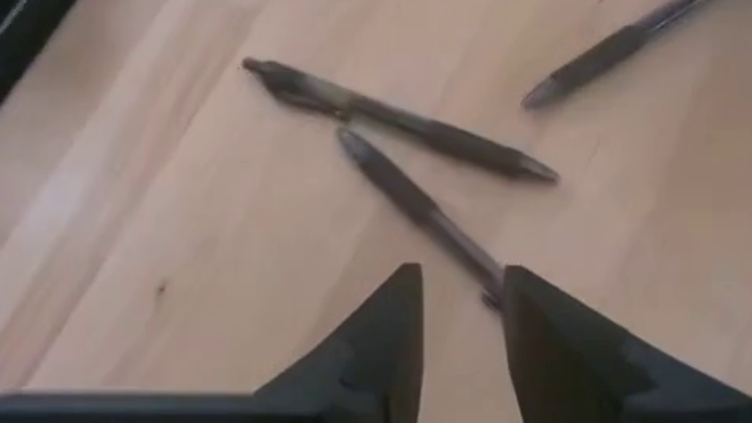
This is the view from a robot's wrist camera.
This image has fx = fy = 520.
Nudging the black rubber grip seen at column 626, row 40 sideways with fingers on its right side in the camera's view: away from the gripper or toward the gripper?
toward the gripper

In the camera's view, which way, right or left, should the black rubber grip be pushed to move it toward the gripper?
left

